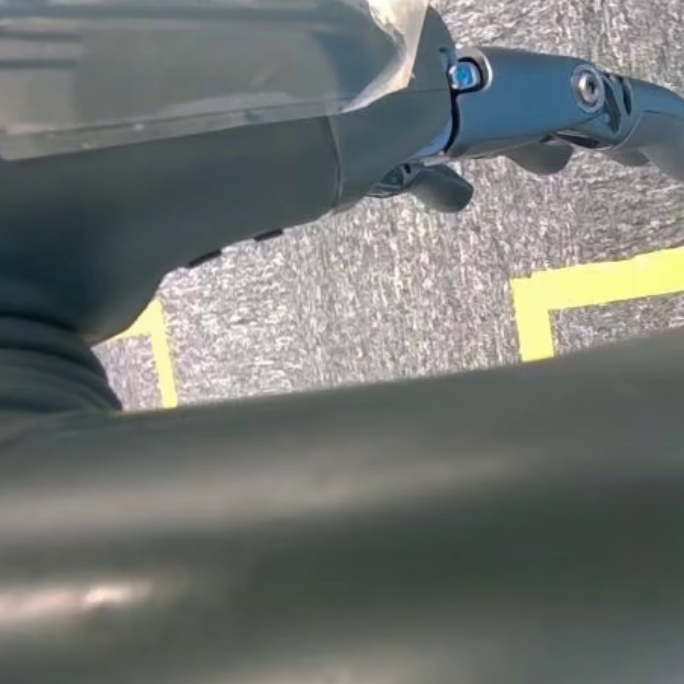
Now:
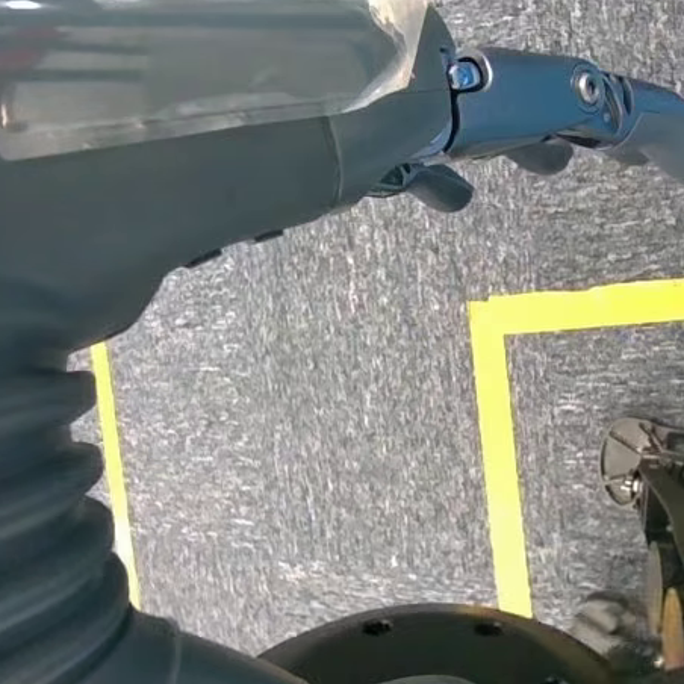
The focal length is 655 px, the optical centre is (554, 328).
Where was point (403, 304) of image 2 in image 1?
[447, 287]
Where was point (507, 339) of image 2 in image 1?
[552, 315]
